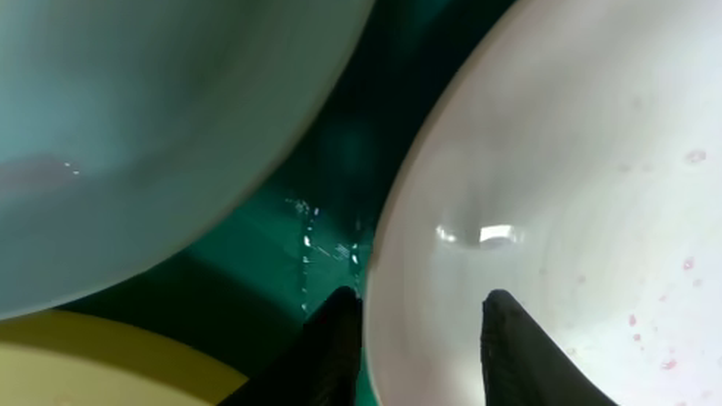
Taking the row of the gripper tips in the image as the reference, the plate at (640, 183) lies above it.
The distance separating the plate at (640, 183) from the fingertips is 57 mm.
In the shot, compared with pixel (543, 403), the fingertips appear higher.
